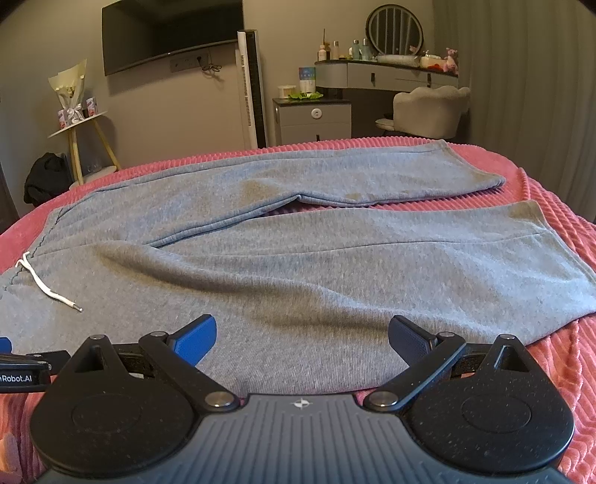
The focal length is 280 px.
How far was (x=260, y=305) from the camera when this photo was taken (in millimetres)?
246

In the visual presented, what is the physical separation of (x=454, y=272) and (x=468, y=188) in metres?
0.25

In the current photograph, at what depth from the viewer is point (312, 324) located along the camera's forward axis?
23.5 centimetres

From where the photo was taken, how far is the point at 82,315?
22.7 centimetres

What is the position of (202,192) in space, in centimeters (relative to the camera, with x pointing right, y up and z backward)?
(-14.2, 8.6, -37.3)

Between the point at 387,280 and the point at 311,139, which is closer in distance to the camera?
the point at 387,280

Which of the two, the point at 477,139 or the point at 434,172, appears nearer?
the point at 434,172

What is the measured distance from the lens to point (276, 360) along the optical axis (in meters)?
0.21

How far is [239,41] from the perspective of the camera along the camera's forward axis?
1248 millimetres

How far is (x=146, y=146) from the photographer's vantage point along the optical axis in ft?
5.54

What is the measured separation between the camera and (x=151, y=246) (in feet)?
0.95

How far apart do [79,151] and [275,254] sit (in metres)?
2.17

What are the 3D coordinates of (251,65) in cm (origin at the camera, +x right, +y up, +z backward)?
(-29.2, 108.7, -134.0)

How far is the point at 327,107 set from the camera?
4.622 feet

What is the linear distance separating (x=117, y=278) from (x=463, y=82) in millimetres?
2026

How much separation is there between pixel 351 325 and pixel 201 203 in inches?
10.01

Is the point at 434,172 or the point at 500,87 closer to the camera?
the point at 434,172

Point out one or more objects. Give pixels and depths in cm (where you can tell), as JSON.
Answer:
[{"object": "tower fan", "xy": [251, 89], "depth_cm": 142.5}, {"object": "dark bag", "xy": [46, 178]}, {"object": "wall television", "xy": [167, 33], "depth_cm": 123.8}, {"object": "small round side table", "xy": [80, 123], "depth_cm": 115.7}, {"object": "pants", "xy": [317, 260], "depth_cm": 28.0}, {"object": "drawstring", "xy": [44, 288]}]
